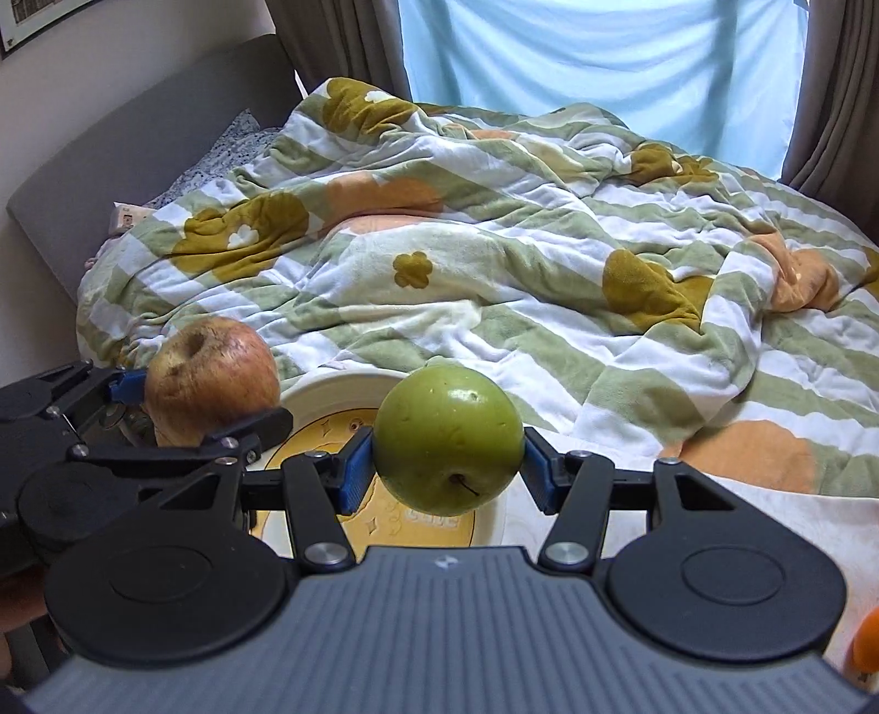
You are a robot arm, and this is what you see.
<question>Which direction, left or right, is a sideways-moving arm going if it passes over the green apple at pixel column 446, row 430 before the brown apple at pixel column 212, row 375?
[A] right [B] left</question>
<answer>B</answer>
<question>Does nudging the brown apple at pixel column 212, row 375 on its right side, as the camera sees it, move it farther or closer, relative to the green apple at pixel column 446, row 430?
[A] closer [B] farther</question>
<answer>B</answer>
